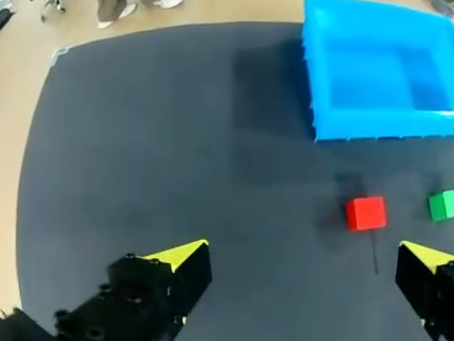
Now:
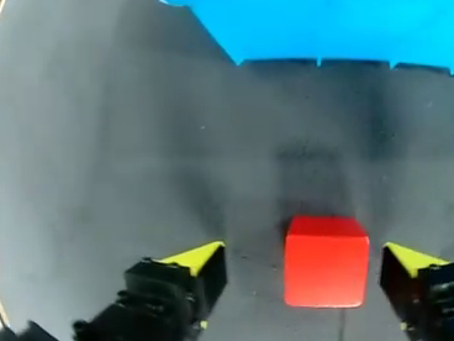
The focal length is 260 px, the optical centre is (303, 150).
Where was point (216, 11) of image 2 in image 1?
[330, 122]
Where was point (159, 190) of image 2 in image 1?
[282, 198]
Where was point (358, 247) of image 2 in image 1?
[378, 200]
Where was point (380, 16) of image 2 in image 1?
[377, 123]
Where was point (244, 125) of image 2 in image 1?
[322, 166]
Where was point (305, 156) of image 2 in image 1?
[348, 177]
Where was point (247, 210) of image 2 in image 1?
[326, 202]
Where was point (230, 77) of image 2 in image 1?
[312, 146]
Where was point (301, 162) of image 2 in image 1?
[347, 179]
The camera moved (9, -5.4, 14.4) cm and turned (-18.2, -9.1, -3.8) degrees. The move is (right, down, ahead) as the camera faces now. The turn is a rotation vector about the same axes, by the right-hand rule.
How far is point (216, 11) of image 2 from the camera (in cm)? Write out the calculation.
In image 1: (330, 122)
Lens distortion: too large to triangulate
Depth by eye ~ 6.4 cm
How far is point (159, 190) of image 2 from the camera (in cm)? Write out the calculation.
In image 1: (282, 198)
Lens distortion: too large to triangulate
Depth by eye ~ 11.1 cm
